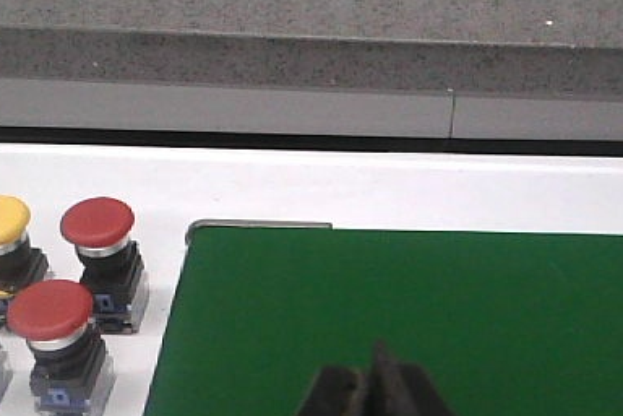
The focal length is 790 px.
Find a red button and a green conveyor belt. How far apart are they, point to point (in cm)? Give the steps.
Red button: pixel (99, 221), depth ≈ 43.1 cm
Green conveyor belt: pixel (586, 351), depth ≈ 37.7 cm
Gap across the image ≈ 25.6 cm
Depth gap = 43.1 - 37.7 = 5.4 cm
Straight-line distance = sqrt(gap across the image^2 + depth gap^2) = sqrt(25.6^2 + 5.4^2) = 26.2 cm
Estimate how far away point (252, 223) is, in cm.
44.7
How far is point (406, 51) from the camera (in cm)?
54.9
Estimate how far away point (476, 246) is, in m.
0.430
